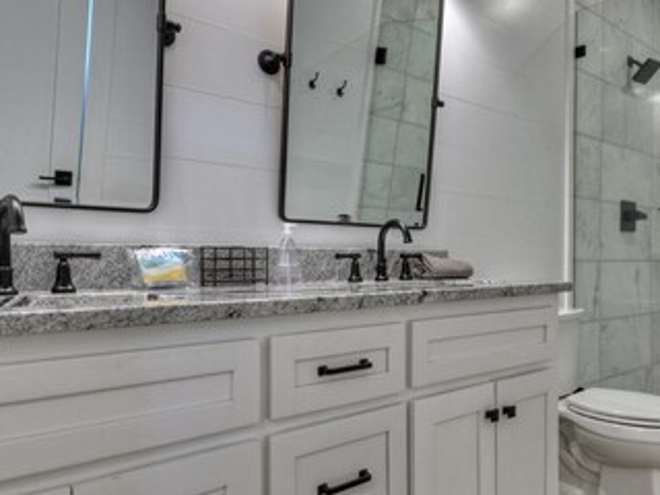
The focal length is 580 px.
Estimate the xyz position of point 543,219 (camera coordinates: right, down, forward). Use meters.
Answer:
(0.95, -0.12, 2.45)

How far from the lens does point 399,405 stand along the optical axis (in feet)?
4.32

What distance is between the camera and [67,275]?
135cm

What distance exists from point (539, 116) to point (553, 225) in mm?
487

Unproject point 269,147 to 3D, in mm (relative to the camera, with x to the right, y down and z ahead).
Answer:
(-157, -281, 1702)

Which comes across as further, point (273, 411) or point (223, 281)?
point (223, 281)

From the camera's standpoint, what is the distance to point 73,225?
143cm

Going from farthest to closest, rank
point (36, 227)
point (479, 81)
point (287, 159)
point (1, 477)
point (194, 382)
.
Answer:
point (479, 81), point (287, 159), point (36, 227), point (194, 382), point (1, 477)

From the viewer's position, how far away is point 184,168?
61.9 inches

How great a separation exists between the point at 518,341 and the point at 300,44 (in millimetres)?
1066

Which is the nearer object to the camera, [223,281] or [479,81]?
[223,281]

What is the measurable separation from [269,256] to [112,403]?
2.47 feet

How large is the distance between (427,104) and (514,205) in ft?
2.01

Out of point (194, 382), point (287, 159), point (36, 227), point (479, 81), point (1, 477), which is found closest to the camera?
point (1, 477)

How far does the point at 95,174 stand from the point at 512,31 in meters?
1.72

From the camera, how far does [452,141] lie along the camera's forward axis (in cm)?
215

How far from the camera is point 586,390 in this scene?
2255 millimetres

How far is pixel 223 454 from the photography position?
107 centimetres

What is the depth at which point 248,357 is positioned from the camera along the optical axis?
1104 millimetres

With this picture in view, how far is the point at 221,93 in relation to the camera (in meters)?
1.63

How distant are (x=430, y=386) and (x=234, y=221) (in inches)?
27.2

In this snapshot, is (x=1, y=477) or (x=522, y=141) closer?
(x=1, y=477)

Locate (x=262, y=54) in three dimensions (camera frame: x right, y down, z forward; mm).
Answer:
(-171, -535, 1686)
